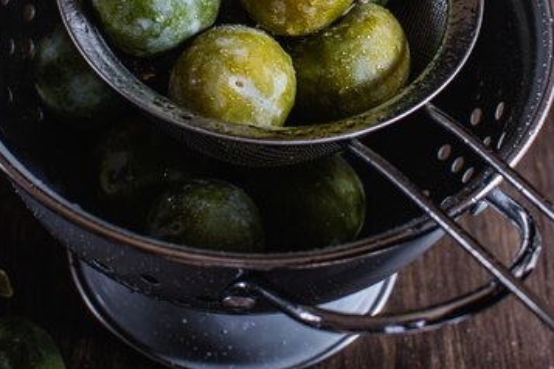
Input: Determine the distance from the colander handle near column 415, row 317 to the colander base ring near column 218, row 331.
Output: 11.8 cm
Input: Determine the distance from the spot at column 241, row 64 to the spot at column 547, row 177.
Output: 17.7 cm
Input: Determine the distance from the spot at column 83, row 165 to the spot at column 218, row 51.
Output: 10.3 cm
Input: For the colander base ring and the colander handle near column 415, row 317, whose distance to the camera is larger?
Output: the colander base ring
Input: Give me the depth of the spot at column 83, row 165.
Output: 61.0 cm
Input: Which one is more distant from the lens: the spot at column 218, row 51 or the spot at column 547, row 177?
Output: the spot at column 547, row 177
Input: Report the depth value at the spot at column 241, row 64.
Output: 52.8 cm
